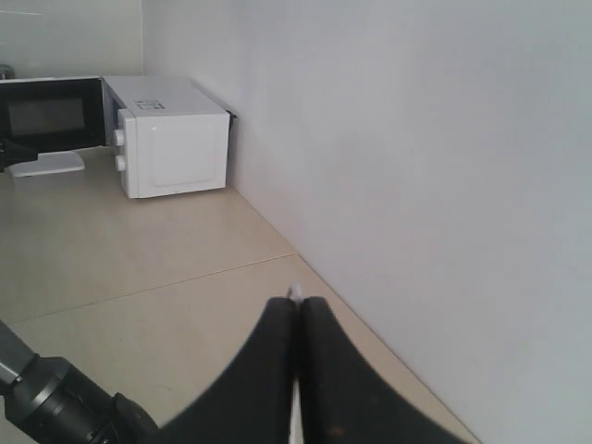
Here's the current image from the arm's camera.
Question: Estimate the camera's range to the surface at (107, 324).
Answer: Roughly 90.2 centimeters from the viewpoint.

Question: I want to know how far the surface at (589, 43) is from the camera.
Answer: Close to 53.4 centimeters.

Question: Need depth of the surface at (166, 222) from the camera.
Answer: It's roughly 125.1 centimeters from the lens.

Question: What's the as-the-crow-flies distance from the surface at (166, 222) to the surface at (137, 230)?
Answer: About 8.1 centimeters, straight-line.

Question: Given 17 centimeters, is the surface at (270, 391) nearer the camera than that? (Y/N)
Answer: Y

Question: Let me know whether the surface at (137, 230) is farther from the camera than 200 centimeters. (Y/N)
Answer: N

